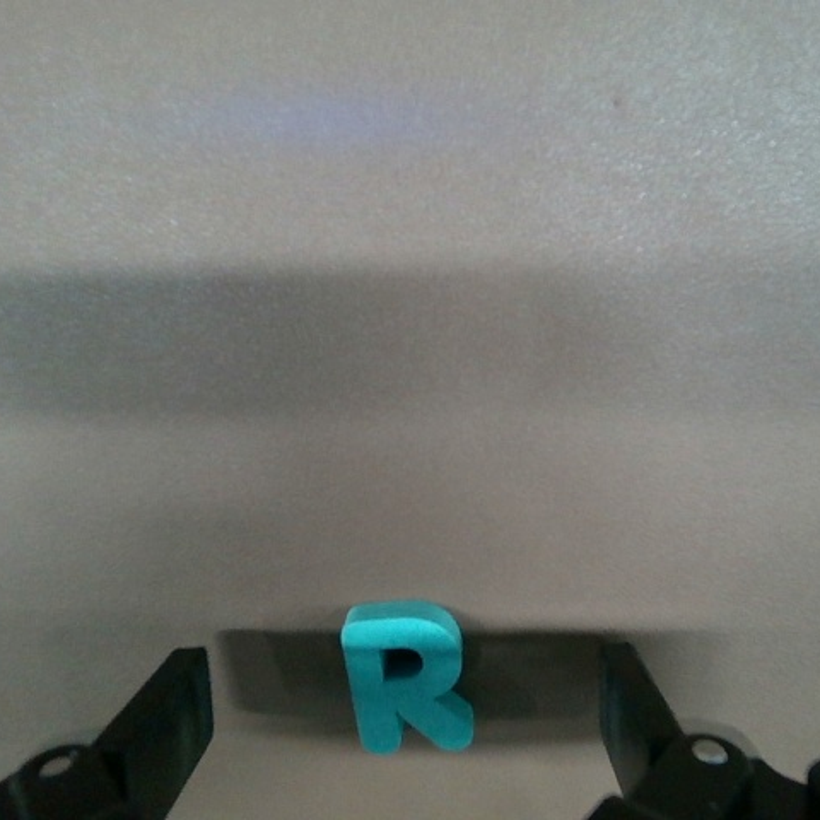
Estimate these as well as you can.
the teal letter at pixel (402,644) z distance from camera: 13.9cm
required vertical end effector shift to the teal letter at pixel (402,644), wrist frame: up: 1.3cm
